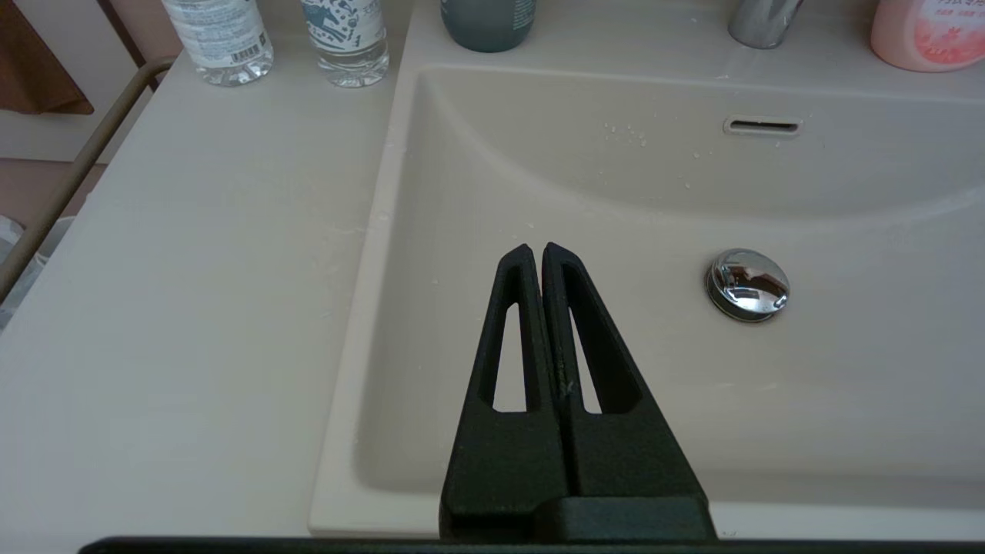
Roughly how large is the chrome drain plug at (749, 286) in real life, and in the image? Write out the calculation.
Actual size ≈ 6.7 cm
Endpoints: (711, 265), (783, 306)
Size in the image = √((783 − 711)² + (306 − 265)²) = 83 px
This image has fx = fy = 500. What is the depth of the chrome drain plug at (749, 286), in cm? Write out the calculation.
Distance from the camera = focal length × actual size / size in the image = 500 × 6.7 / 83 = 40.4 cm
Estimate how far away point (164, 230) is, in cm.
36.2
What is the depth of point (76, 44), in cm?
52.4
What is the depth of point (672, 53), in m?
0.42
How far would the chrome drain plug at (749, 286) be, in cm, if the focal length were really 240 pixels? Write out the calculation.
Distance from the camera = focal length × actual size / size in the image = 240 × 6.7 / 83 = 19.4 cm
